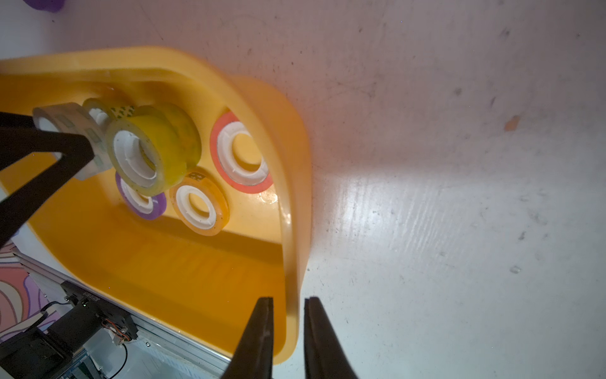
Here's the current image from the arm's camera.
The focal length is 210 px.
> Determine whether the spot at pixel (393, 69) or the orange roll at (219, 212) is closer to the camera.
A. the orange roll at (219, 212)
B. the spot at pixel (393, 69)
B
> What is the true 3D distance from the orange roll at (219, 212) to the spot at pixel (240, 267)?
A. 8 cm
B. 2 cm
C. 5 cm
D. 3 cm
C
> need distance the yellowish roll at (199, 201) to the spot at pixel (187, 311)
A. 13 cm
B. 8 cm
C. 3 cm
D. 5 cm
B
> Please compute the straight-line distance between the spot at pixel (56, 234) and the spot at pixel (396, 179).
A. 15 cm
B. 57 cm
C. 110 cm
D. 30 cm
D
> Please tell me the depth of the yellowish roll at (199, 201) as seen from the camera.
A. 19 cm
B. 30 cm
A
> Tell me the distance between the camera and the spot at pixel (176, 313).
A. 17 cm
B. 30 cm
A
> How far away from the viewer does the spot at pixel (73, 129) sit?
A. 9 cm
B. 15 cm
B
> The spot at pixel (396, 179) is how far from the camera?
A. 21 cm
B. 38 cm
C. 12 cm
C
